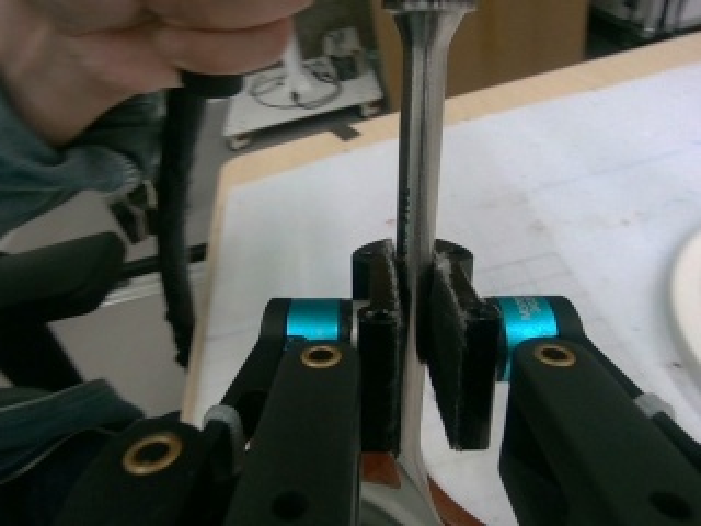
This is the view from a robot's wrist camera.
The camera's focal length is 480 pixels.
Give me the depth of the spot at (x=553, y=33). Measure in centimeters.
Around 174.2 centimeters
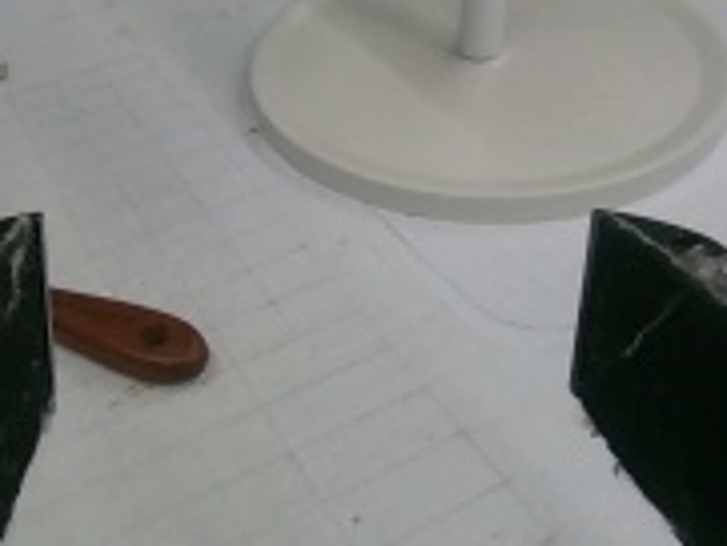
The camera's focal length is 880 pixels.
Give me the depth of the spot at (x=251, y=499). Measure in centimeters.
Around 25.1 centimeters
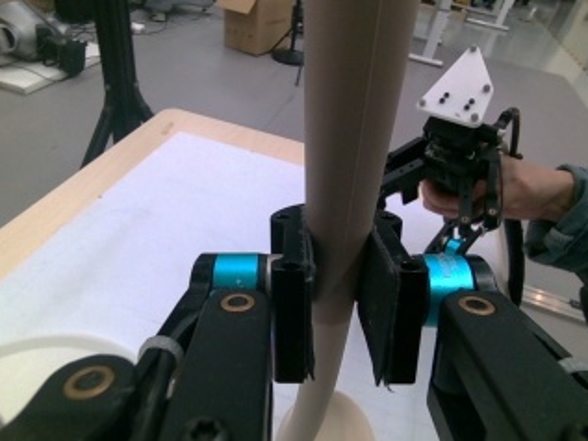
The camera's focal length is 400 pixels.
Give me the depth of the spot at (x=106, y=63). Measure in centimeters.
Around 130.9 centimeters
